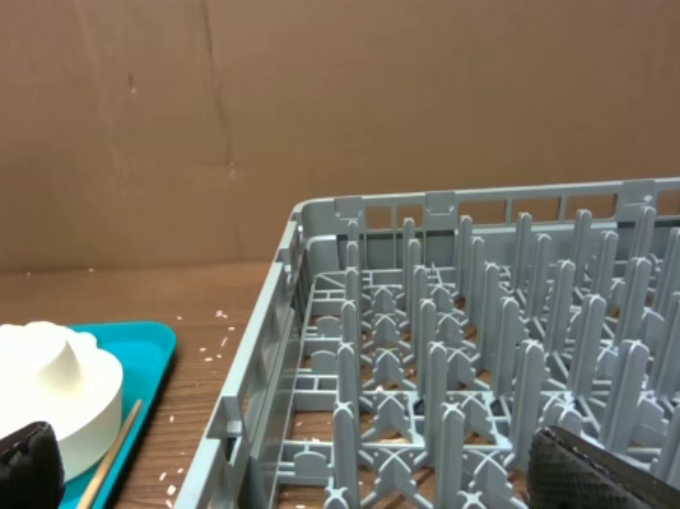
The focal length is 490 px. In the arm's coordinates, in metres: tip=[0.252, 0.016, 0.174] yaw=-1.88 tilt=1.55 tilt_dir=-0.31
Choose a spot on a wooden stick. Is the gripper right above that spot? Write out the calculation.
Wooden stick: pixel (90, 494)
Where the gripper would land: below the picture
Gap right in the picture ≈ -0.152 m
Gap up in the picture ≈ 0.155 m
Picture right, in the arm's axes = (cos(yaw), sin(yaw)) = (cos(-1.88), sin(-1.88)) = (-0.304, -0.953)
Picture up, in the arm's axes = (-sin(yaw), cos(yaw)) = (0.953, -0.304)
Move = gap right × picture right + gap up × picture up = -0.152 × (-0.304, -0.953) + 0.155 × (0.953, -0.304) = (0.194, 0.098) m
New position = tip + move = (0.252, 0.016) + (0.194, 0.098) = (0.446, 0.114) m
Distance to move = √(0.194² + 0.098²) = 0.217 m
Lined up (within 0.02 m)? 0.217 ≥ 0.02, so no
